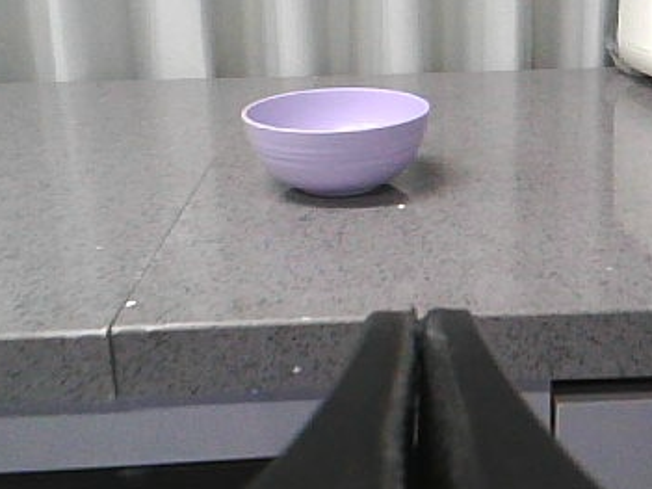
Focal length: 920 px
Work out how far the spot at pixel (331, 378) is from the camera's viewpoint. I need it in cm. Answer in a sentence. The spot at pixel (331, 378) sits 49.1 cm from the camera.
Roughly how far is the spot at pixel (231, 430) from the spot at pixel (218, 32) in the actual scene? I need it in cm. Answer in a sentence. The spot at pixel (231, 430) and the spot at pixel (218, 32) sit about 66.7 cm from each other.
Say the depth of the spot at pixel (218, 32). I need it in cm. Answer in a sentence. In this image, the depth of the spot at pixel (218, 32) is roughly 107.6 cm.
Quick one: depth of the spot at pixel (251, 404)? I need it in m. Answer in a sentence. The spot at pixel (251, 404) sits 0.502 m from the camera.
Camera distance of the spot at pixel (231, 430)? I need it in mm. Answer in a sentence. Seen from the camera, the spot at pixel (231, 430) lies at a depth of 510 mm.
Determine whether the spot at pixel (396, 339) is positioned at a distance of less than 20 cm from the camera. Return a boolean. True
